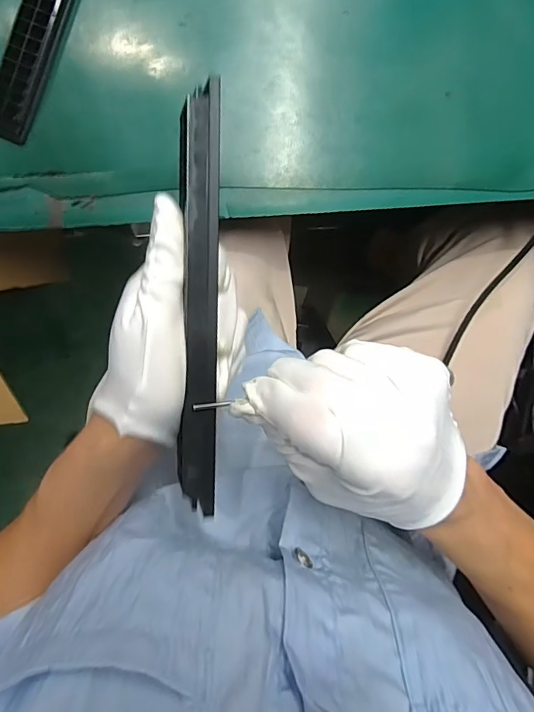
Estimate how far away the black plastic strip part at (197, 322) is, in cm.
22.9
